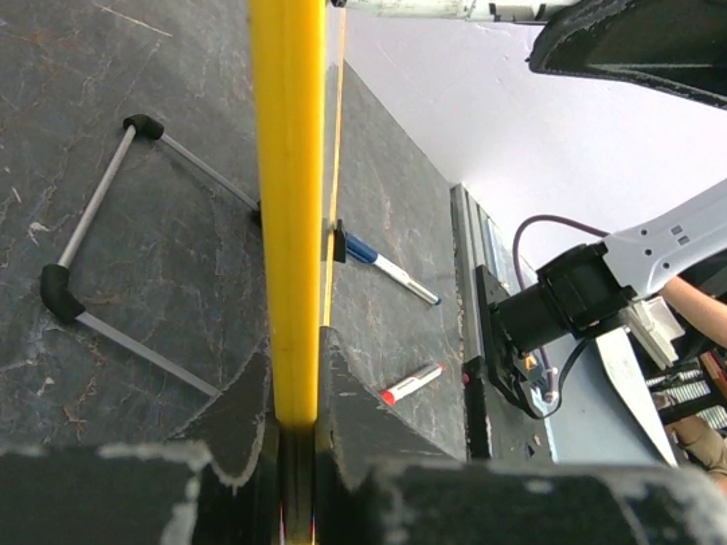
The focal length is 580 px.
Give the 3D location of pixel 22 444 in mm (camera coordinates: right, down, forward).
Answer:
(-119, 60, 192)

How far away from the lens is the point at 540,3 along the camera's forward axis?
0.127m

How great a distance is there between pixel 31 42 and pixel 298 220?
31.5cm

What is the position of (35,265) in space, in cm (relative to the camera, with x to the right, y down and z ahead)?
(-13.8, -0.3, 23.2)

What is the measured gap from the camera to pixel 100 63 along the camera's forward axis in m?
0.336

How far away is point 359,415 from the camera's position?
89 millimetres

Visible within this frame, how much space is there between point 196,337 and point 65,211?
87 mm

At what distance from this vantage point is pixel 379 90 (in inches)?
32.09

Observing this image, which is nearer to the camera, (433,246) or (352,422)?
(352,422)

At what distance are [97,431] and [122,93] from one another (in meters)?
0.214

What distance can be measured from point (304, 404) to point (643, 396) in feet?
3.584

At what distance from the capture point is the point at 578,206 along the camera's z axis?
92.1 cm

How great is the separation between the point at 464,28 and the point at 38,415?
0.721 m

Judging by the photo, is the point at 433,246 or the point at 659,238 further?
the point at 433,246

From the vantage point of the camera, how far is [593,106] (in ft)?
2.717

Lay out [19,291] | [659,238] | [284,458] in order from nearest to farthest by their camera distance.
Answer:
[284,458], [19,291], [659,238]

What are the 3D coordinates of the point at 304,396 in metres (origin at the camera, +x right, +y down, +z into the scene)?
(-0.009, 0.018, 0.083)

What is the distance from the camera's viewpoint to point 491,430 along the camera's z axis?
1.662ft

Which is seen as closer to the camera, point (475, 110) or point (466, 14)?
point (466, 14)

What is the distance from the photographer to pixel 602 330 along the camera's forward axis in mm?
598

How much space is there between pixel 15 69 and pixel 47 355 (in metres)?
0.158

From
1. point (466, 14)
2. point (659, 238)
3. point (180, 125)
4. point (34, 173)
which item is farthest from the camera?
point (659, 238)

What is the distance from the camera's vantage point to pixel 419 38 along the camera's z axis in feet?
2.546
